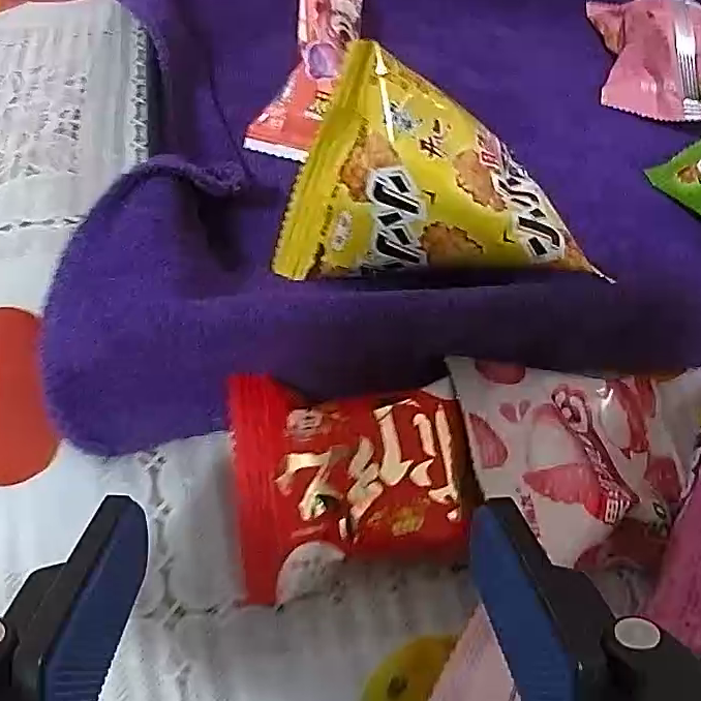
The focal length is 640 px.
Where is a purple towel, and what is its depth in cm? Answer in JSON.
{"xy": [166, 297], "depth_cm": 13.7}
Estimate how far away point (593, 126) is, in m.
0.250
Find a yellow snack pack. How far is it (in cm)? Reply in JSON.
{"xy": [402, 180], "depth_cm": 15.4}
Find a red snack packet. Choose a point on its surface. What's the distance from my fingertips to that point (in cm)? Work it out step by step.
Where the fingertips would meet: pixel (307, 512), depth ≈ 13.1 cm
Red snack packet: pixel (339, 479), depth ≈ 13.8 cm
Forward = object depth − fingertip depth = 13.8 − 13.1 = 0.7 cm
Right of the fingertips ≈ 0.7 cm
Down from the fingertips ≈ -0.6 cm
Straight-line distance = √(forward² + right² + down²) = √(0.7² + 0.7² + (-0.6)²) = 1.2 cm
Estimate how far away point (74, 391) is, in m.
0.142
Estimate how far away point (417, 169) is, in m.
0.152
